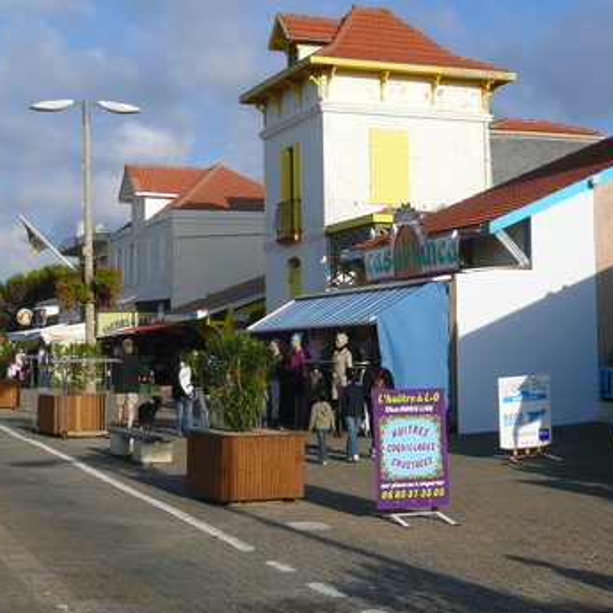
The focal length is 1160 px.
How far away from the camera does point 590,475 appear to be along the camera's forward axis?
15523 millimetres

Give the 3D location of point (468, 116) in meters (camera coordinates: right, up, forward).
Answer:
(4.33, 5.09, 30.97)

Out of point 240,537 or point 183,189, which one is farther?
point 183,189

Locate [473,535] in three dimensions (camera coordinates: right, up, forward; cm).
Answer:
(160, -219, 1119)

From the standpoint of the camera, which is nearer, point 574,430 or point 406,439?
point 406,439

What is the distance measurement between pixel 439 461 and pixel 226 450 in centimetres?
236

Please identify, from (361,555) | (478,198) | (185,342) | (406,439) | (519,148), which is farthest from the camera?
(185,342)

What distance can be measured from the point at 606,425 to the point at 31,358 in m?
29.6

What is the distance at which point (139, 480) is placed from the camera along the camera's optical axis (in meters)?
15.5

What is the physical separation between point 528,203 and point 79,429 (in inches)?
368

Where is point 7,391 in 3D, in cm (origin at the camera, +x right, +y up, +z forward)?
(-800, -228, 3131)

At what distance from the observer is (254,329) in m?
25.7

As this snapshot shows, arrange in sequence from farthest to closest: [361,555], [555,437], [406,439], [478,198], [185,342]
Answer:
1. [185,342]
2. [478,198]
3. [555,437]
4. [406,439]
5. [361,555]

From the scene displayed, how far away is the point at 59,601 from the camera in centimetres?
804

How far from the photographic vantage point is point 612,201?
21.7 metres

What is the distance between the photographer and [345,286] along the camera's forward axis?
2749 cm

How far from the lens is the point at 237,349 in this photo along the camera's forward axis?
13.7 metres

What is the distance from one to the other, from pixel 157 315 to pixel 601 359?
89.9 feet

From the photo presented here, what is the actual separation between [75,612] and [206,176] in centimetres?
4115

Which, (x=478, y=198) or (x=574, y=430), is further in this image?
(x=478, y=198)

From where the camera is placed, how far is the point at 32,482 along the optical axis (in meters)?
15.1

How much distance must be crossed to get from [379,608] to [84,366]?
14654mm

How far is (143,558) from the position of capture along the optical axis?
9.79m
